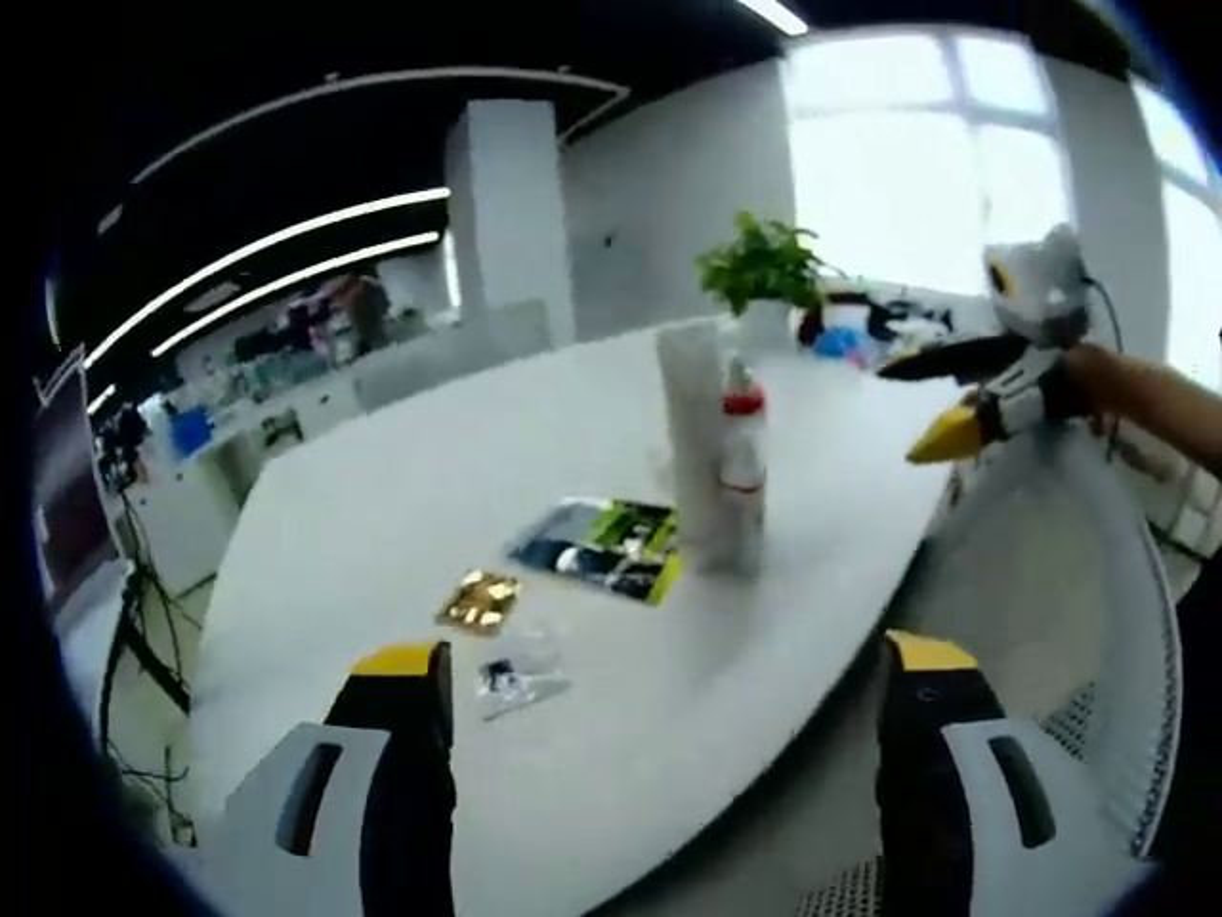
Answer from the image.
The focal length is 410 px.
**What's the camera depth reading for the small gold foil packet at (482, 602)? Round it. Reply in plain English.**
Approximately 30 centimetres.

**Does the white squeeze tube at (690, 358) measure less than 2.4 centimetres from side to side? Return a boolean.**
false

**Estimate the distance from the camera to the white squeeze tube at (690, 358). Round it. Reply in plain English.**
About 24 centimetres from the camera.

